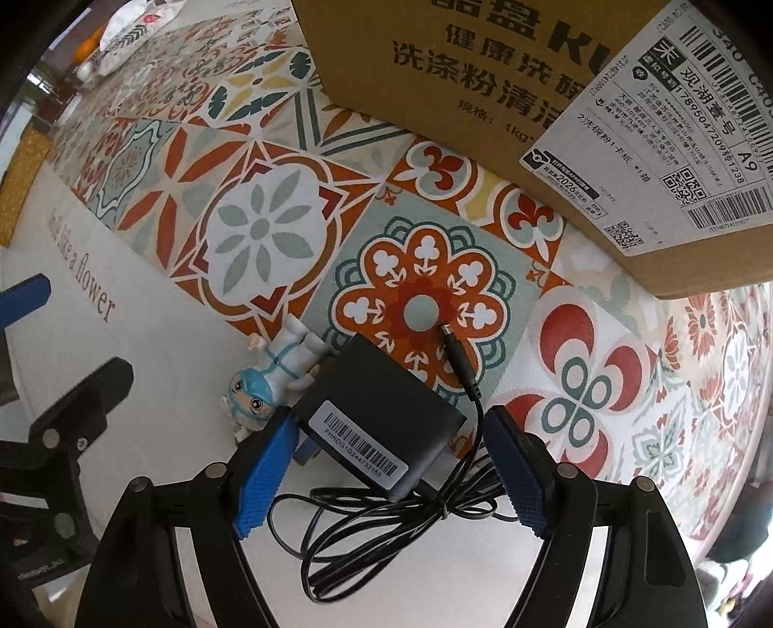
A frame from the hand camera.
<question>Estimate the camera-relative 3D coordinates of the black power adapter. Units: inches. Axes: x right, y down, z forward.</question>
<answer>(-0.1, 1.1, 3.9)</answer>
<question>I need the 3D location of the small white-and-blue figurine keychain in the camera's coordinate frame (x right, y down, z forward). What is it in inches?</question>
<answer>(-1.8, 0.8, 4.2)</answer>
